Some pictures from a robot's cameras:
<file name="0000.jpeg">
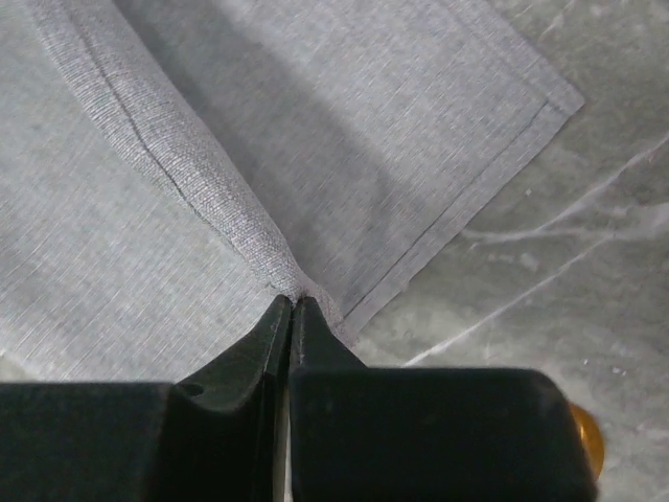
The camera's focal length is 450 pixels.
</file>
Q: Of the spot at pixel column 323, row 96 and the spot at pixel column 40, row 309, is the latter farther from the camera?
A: Yes
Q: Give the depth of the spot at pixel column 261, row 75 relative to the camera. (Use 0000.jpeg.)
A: 189 mm
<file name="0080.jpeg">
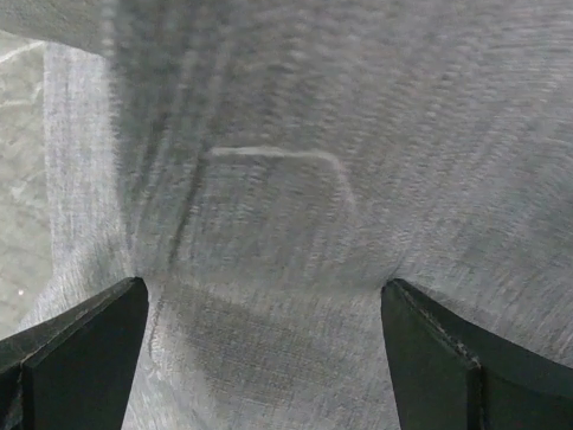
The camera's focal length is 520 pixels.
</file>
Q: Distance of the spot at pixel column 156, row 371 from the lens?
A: 200 mm
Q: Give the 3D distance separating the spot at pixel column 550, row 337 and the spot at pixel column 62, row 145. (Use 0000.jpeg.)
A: 241 mm
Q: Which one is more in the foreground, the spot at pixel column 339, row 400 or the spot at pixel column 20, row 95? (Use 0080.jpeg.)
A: The spot at pixel column 339, row 400
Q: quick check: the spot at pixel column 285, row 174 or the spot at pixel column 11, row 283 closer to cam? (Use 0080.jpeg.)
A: The spot at pixel column 285, row 174
